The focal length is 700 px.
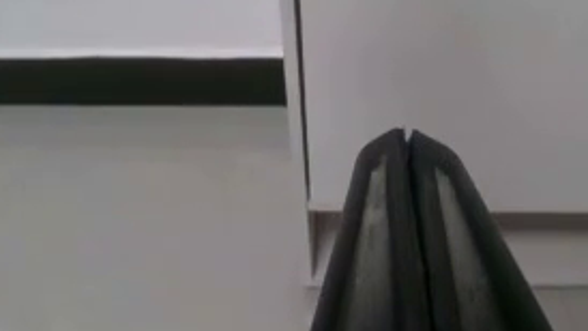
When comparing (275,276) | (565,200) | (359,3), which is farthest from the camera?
(275,276)

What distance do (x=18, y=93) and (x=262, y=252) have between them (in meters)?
0.312

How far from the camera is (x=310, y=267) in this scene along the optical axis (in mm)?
597

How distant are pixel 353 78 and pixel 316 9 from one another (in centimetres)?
5.6

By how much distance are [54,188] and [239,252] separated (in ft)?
0.654

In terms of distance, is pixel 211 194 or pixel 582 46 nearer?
pixel 582 46

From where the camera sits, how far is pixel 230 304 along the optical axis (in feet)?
2.064

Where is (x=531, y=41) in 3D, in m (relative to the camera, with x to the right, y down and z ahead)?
(0.140, -0.073, 0.406)

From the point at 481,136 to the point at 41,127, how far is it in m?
0.483

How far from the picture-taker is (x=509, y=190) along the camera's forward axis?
1.683ft

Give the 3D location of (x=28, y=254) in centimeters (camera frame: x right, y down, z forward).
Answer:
(-24.5, 8.3, 66.8)

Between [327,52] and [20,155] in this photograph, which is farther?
[20,155]

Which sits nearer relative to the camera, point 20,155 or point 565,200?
point 565,200

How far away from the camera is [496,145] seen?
47.6 cm

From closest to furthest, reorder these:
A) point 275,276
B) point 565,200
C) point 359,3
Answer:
point 359,3, point 565,200, point 275,276

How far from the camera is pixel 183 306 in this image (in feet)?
2.066

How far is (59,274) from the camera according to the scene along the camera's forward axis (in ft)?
2.147

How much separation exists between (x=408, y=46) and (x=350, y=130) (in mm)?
78

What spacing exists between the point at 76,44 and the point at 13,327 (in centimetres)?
27.6

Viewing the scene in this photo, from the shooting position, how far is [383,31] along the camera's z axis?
403 millimetres

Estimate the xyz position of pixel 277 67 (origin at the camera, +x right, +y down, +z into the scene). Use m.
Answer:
(-0.016, -0.098, 0.715)

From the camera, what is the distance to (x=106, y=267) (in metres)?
0.656

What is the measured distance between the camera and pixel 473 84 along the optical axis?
434 mm
